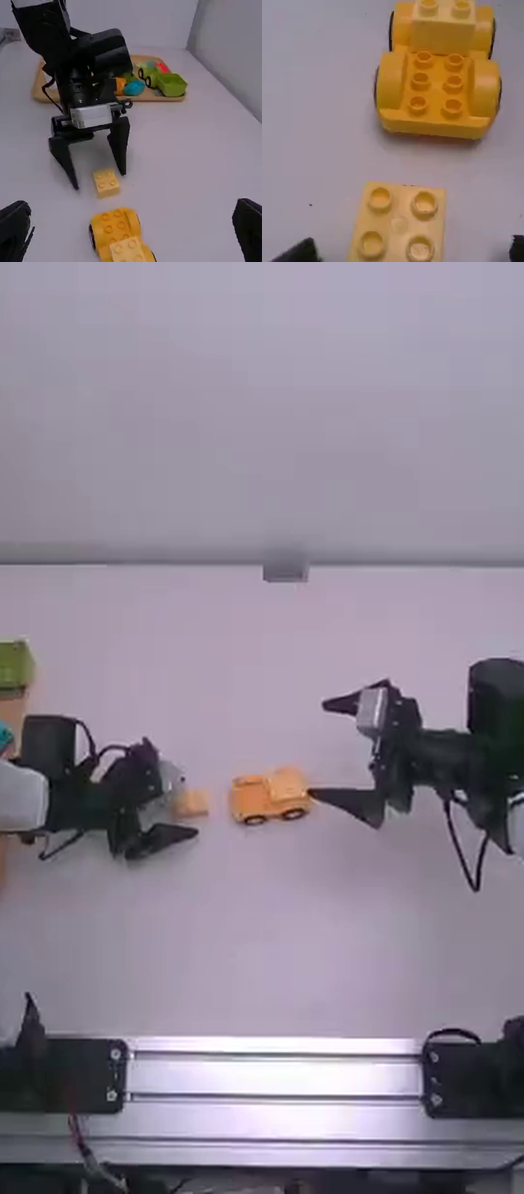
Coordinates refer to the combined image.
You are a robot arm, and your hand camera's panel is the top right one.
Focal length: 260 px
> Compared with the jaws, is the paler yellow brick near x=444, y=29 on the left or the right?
right
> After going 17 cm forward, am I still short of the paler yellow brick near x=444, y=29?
nope
